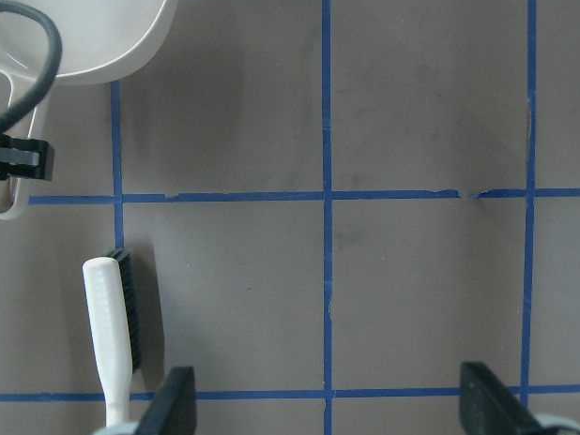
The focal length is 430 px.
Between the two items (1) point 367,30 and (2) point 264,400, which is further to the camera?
(2) point 264,400

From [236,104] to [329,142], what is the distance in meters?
0.116

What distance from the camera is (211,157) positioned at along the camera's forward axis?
1.649 ft

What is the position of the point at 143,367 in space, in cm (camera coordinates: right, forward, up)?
(-17.6, 52.3, -17.9)

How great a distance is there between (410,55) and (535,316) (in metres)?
0.341

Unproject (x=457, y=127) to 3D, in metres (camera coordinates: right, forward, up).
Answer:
(0.193, 0.497, 0.104)

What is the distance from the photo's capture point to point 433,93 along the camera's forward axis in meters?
0.494

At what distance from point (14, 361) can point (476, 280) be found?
0.560 metres

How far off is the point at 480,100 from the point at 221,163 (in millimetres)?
308

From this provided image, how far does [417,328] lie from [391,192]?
0.542ft

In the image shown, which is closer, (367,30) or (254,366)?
(367,30)

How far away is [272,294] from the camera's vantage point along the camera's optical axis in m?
0.514

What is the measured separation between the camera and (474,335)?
1.690 feet

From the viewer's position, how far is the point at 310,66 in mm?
493

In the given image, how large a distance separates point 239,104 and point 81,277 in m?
0.275

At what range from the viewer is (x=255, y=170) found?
0.503m

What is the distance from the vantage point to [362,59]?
492mm

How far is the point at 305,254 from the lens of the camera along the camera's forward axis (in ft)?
1.674

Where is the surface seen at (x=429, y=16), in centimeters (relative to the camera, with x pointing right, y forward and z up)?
(15.8, 48.8, 22.9)

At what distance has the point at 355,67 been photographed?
0.493m
